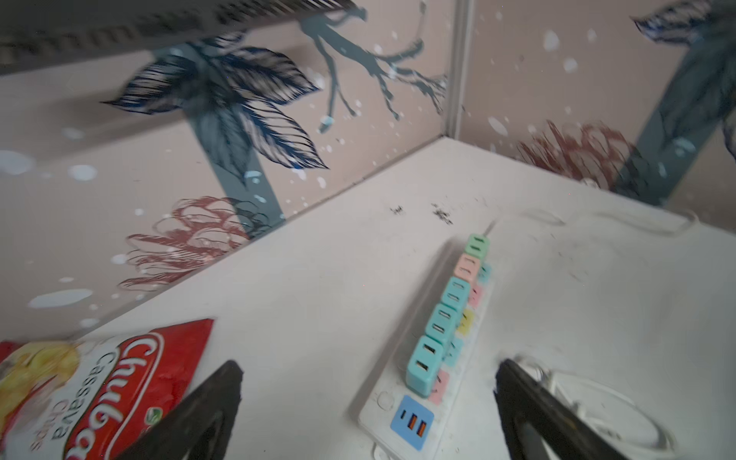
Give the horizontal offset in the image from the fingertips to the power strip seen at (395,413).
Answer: Right: 3.2 cm.
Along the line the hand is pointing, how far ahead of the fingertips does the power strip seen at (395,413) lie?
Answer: 9.5 cm.
